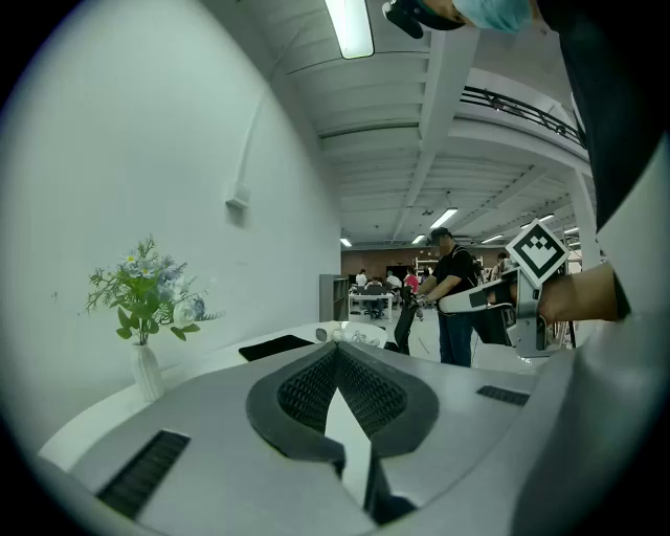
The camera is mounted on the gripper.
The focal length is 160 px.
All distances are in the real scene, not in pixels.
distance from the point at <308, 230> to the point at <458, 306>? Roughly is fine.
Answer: ~4ft
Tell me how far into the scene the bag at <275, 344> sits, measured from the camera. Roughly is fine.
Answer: ~2ft
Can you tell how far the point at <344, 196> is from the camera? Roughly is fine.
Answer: ~11ft
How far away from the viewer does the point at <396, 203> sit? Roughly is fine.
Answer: ~11ft
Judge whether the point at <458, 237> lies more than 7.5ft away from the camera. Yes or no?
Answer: Yes
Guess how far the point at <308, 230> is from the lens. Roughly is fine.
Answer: ~4ft
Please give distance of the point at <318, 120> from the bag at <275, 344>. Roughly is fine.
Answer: ~7ft
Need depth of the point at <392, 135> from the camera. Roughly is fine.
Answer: ~5ft
